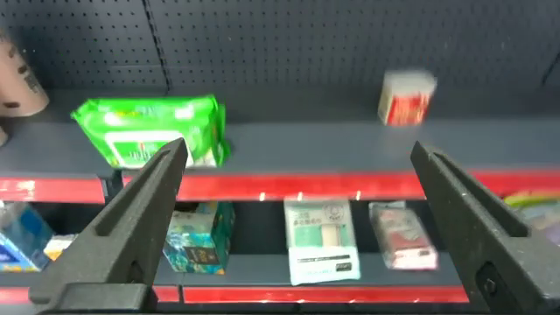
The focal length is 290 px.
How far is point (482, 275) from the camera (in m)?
0.085
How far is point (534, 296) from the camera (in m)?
0.068
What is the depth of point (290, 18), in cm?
59.5
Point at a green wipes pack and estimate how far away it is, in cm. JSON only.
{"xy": [150, 131], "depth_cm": 39.8}
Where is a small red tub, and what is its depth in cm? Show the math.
Location: (407, 96)
Opposite edges: (407, 70), (407, 125)
Size in the image = 125 - 70 = 55 px
True size ≈ 10.0 cm
Depth = focal length * true size / size in the image = 290 * 10.0 / 55 = 52.7 cm
